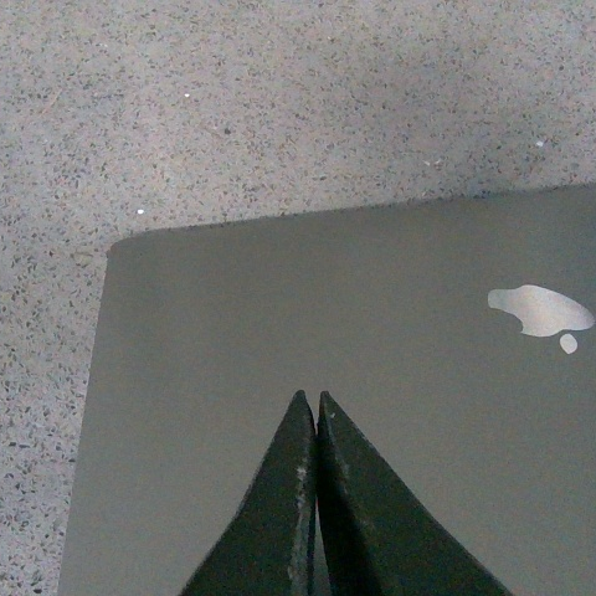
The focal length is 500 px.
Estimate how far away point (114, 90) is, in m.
0.27
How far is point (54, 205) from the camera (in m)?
0.24
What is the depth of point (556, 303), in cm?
24.5
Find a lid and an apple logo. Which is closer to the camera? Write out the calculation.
Lid: pixel (384, 410), depth ≈ 21.8 cm
Apple logo: pixel (538, 311), depth ≈ 24.2 cm
Comparison: 21.8 < 24.2
Closer: lid
